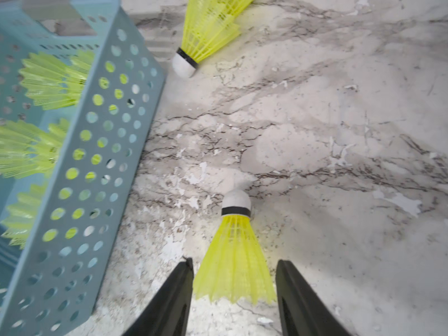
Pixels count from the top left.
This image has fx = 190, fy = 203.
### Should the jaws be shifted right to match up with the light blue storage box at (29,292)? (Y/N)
N

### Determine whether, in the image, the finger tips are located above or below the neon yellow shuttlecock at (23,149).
Below

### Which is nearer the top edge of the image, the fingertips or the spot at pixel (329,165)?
The spot at pixel (329,165)

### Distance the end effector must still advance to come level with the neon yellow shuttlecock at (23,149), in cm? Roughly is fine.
13 cm

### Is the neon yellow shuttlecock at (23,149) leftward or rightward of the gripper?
Left

